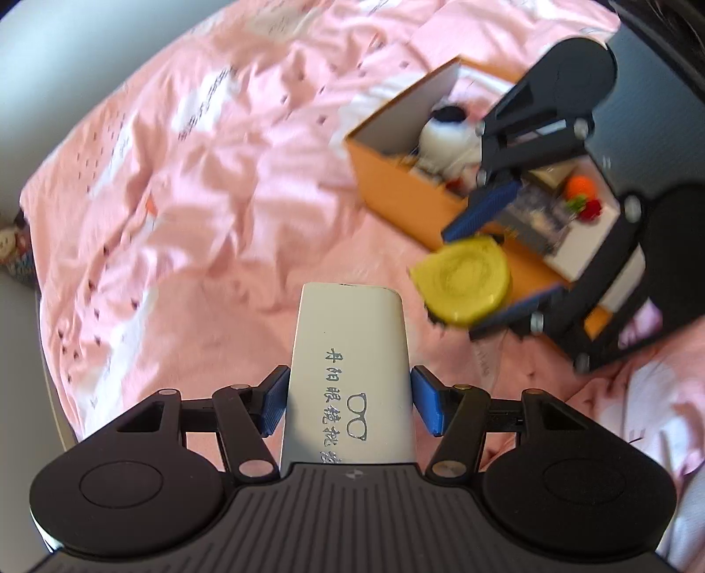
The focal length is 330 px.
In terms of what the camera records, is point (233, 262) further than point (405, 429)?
Yes

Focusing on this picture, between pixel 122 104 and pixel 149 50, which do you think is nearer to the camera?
pixel 122 104

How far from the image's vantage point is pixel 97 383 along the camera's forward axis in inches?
13.02

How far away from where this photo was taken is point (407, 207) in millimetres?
290

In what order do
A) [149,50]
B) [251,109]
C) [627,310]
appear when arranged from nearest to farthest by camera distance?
[627,310], [251,109], [149,50]

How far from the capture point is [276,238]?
35.7 centimetres

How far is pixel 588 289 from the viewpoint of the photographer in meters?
0.101

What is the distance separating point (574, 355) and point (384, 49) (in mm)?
563

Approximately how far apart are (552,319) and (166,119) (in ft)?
2.227

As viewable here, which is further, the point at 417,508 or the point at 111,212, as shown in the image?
the point at 111,212

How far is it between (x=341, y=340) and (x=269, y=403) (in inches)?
1.71

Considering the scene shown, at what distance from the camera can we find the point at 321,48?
48.6 centimetres

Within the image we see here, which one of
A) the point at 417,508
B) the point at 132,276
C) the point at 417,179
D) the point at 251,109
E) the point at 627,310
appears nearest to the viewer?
the point at 417,508

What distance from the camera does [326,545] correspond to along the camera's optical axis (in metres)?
0.042

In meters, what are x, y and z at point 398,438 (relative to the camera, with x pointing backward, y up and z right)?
(-0.111, -0.051, 0.016)

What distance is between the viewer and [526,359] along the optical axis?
0.853 ft

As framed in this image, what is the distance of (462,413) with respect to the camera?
3.32 inches

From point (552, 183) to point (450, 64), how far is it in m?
0.185

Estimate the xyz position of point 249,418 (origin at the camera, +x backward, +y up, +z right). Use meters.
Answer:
(-0.081, -0.032, -0.028)

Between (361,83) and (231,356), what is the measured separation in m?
0.428

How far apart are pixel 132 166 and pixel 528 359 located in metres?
0.680

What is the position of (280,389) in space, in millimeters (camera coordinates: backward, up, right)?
(-119, -35, -28)

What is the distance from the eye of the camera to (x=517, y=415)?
8.6 cm
